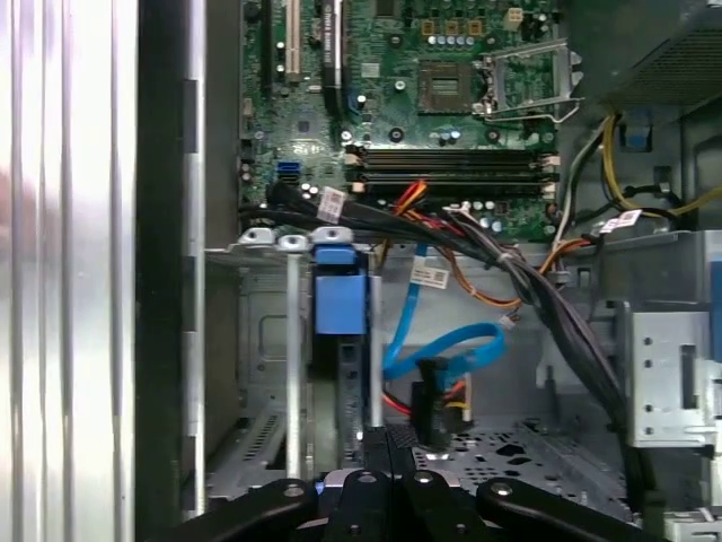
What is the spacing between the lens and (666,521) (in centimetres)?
19.7

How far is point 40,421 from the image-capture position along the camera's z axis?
35.6cm

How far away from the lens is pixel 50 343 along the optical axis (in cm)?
35.7

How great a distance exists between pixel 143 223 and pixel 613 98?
0.312m

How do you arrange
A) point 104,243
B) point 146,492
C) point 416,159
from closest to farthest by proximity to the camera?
1. point 146,492
2. point 416,159
3. point 104,243

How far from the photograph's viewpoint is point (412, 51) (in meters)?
0.349

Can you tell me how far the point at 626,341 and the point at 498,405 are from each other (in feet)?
0.548

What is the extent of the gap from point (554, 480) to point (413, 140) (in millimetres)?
251

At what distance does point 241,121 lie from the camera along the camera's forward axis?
1.130 ft

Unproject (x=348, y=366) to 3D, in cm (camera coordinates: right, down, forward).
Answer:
(-0.5, 4.2, 20.7)

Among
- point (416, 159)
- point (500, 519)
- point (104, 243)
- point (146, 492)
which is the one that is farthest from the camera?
point (104, 243)

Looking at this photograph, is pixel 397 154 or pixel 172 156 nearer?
pixel 172 156

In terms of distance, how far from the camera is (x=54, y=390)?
1.170 ft

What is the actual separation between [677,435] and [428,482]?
0.508 feet

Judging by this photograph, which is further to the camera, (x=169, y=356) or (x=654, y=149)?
(x=654, y=149)

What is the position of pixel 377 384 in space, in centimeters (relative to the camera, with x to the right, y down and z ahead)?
(0.9, 5.1, 21.2)

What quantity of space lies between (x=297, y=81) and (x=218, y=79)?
80mm

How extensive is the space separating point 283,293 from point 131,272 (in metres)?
0.175

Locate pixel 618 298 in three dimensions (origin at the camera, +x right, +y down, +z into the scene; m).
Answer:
(0.156, 0.014, 0.266)

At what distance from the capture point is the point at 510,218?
0.346m

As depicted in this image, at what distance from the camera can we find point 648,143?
1.181ft

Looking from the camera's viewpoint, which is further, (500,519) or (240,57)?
(240,57)

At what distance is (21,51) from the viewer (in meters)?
0.360
